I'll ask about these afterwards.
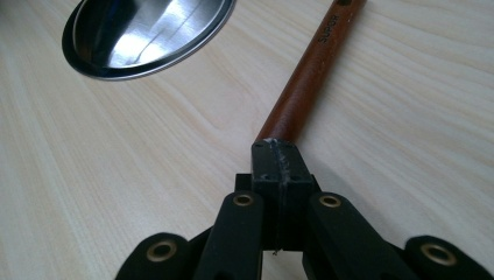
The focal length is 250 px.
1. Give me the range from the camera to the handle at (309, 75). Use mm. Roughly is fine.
Roughly 110 mm from the viewpoint.
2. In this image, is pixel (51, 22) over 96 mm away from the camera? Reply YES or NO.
YES
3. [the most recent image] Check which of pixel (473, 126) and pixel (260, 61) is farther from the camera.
Pixel (260, 61) lies farther out.
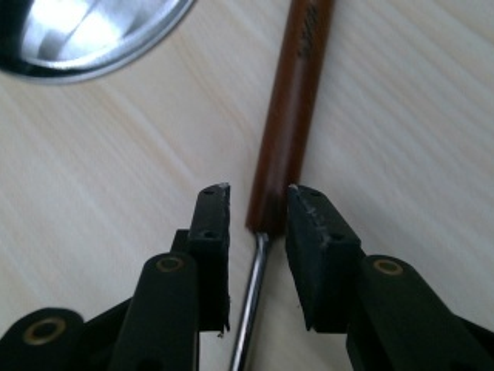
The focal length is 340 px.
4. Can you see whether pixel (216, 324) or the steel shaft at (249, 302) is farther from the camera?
The steel shaft at (249, 302) lies farther out.
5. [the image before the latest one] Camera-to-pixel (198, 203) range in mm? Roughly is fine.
About 125 mm from the camera.
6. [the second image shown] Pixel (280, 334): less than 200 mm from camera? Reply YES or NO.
YES
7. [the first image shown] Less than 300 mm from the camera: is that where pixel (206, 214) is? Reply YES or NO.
YES
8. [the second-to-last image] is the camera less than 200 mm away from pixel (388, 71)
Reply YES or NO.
YES
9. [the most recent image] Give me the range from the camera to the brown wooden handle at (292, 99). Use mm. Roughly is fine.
The brown wooden handle at (292, 99) sits about 137 mm away.
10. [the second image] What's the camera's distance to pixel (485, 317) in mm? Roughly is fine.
Looks like 132 mm.
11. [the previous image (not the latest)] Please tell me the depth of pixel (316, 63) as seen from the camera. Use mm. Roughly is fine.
That's 112 mm.
